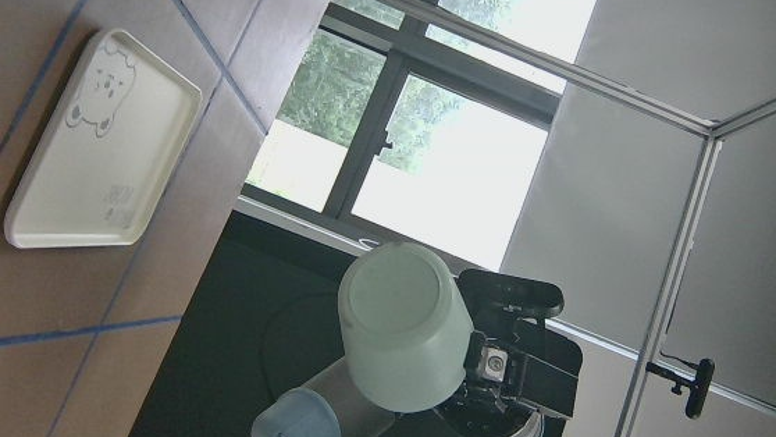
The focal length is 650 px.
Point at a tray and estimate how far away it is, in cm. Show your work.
Location: (113, 141)
Edge pixels: (63, 245), (154, 55)
Span in the image = sqrt((154 - 63)**2 + (245 - 55)**2) = 211 px
Actual span ~ 22.4 cm
Distance from the camera = focal length * actual span / span in the image = 650 * 22.4 / 211 = 69.0 cm
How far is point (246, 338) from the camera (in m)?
1.793
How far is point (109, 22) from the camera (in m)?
0.611
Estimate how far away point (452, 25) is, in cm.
140.2
